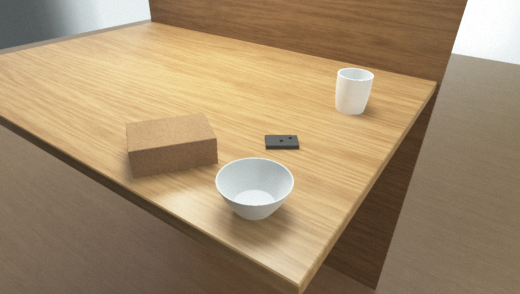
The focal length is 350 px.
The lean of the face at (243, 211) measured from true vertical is 27 degrees.
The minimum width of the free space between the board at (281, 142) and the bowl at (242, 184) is 111 mm.
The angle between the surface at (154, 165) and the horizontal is 90 degrees.
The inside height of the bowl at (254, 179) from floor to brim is 43 mm.
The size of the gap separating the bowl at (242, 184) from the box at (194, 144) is 71 mm.
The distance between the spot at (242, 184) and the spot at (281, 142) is 152 mm.
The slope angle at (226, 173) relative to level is 69 degrees.
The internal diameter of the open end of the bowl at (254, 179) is 104 mm.
